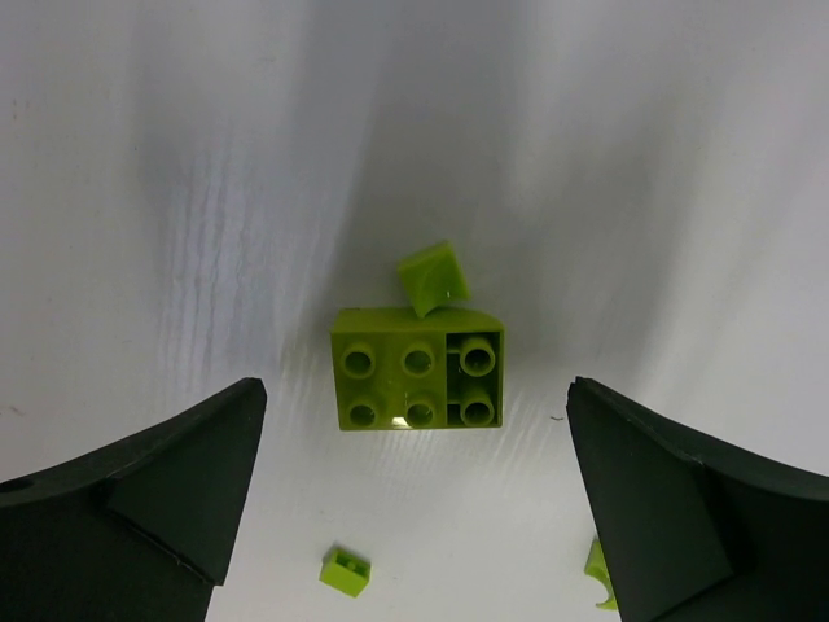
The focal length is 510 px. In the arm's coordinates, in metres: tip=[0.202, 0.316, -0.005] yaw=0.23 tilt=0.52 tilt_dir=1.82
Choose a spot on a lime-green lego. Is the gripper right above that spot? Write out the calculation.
Lime-green lego: pixel (409, 372)
Going straight down, the gripper lands at: (414, 391)
Error right in the picture ≈ -0.002 m
Error up in the picture ≈ 0.010 m
Picture right, in the arm's axes = (cos(yaw), sin(yaw)) = (cos(0.23), sin(0.23)) = (0.974, 0.228)
Picture up, in the arm's axes = (-sin(yaw), cos(yaw)) = (-0.228, 0.974)
Move = error right · picture right + error up · picture up = -0.002 · (0.974, 0.228) + 0.010 · (-0.228, 0.974) = (-0.004, 0.009) m
New position = tip + move = (0.202, 0.316) + (-0.004, 0.009) = (0.198, 0.325) m
Length of the move = √((-0.004)² + 0.009²) = 0.010 m
Lined up (within 0.02 m)? 0.010 < 0.02, so yes
